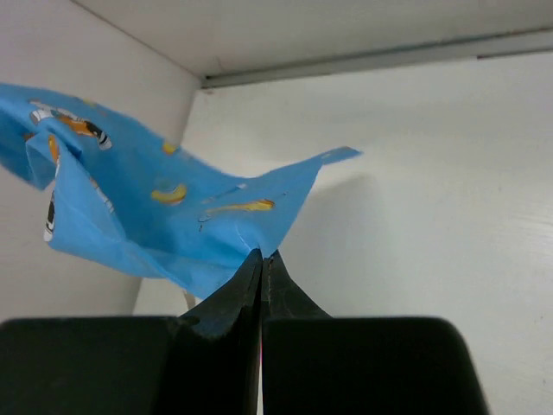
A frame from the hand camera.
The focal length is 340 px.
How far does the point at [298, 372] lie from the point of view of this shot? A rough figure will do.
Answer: 3 cm
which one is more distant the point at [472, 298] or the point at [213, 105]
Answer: the point at [213, 105]
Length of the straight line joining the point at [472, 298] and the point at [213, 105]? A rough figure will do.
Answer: 62 cm
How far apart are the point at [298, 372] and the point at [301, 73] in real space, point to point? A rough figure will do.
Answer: 64 cm
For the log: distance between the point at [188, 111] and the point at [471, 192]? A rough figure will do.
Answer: 65 cm
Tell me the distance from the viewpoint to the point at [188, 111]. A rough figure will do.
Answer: 82 cm
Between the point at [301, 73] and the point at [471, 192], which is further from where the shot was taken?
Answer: the point at [301, 73]
